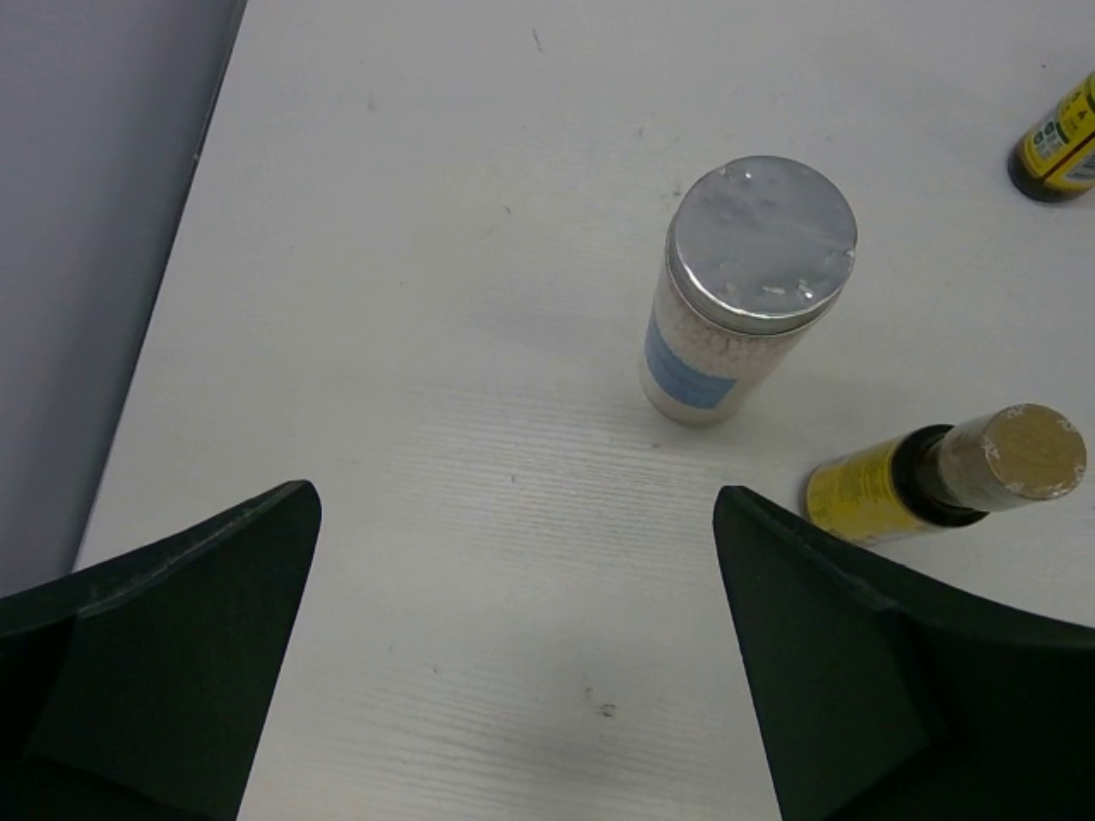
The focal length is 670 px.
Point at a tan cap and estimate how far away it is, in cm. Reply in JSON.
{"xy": [1013, 457], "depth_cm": 18.1}
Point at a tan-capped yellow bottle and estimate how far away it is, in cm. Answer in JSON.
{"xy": [941, 478], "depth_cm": 20.5}
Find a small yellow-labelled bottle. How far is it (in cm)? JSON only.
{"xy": [1051, 163], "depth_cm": 33.2}
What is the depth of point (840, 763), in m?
0.088
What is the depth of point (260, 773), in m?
0.317
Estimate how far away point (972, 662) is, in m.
0.061
